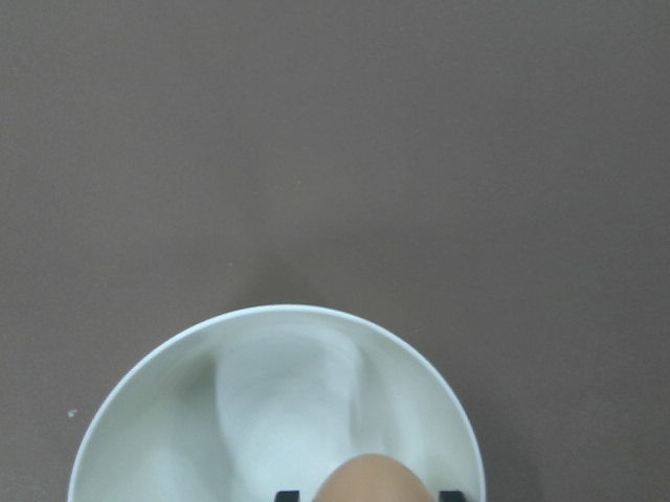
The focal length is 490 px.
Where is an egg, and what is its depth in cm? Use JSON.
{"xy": [371, 478], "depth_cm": 15.1}
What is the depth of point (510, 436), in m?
0.19
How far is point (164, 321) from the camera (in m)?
0.18
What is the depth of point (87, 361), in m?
0.18
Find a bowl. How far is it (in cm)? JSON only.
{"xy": [254, 402], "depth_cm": 17.4}
